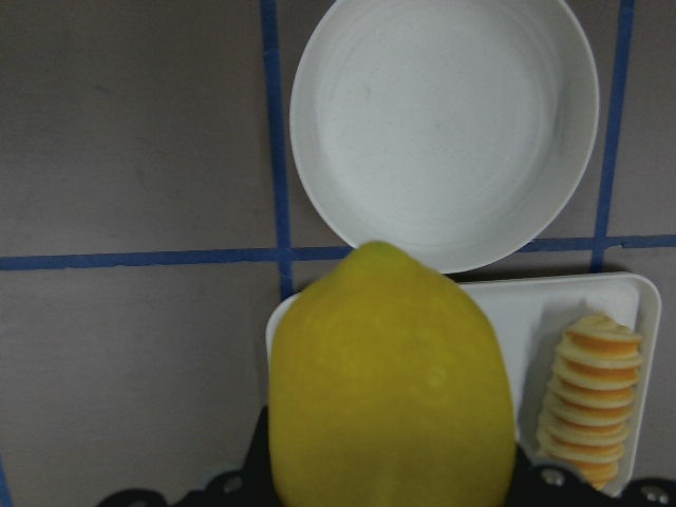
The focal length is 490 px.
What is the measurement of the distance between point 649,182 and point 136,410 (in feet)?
1.384

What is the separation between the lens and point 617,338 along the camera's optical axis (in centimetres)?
35.3

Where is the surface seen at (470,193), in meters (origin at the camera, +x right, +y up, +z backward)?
(0.089, 0.040, -0.344)

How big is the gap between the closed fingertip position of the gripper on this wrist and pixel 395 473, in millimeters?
52

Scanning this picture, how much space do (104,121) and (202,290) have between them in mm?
129

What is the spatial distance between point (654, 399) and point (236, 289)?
363 mm

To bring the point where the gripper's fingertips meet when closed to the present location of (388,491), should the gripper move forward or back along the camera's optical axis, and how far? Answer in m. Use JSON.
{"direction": "back", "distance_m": 0.053}

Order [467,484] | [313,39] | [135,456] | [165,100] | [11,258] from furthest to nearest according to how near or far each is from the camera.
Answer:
[135,456] > [11,258] > [165,100] > [313,39] > [467,484]

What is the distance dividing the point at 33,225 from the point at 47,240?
0.013 metres

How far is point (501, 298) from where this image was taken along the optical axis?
14.57 inches

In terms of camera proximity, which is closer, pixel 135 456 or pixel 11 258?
pixel 11 258

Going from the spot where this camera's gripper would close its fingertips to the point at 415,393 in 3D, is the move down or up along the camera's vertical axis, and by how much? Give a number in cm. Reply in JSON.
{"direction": "up", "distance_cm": 2.7}

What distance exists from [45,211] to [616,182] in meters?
0.399

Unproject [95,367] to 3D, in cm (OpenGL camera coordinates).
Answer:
(-18.6, -8.7, -36.4)

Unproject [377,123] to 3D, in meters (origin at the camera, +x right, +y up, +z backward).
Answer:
(0.022, 0.084, -0.324)

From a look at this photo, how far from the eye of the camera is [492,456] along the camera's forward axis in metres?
0.110

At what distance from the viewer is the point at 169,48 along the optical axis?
30.2cm

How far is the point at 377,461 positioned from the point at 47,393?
1.156 feet

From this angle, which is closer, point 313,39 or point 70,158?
point 313,39

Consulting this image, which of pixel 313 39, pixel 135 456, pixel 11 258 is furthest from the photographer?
pixel 135 456

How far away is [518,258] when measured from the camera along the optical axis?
1.196ft

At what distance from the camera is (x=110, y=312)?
0.352 m

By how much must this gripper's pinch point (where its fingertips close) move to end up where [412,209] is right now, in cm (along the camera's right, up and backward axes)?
(3.7, 8.9, -18.3)

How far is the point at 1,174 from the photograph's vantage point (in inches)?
12.47

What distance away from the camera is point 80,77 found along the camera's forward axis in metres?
0.303

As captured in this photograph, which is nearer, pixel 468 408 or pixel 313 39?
pixel 468 408

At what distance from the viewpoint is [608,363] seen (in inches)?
13.89
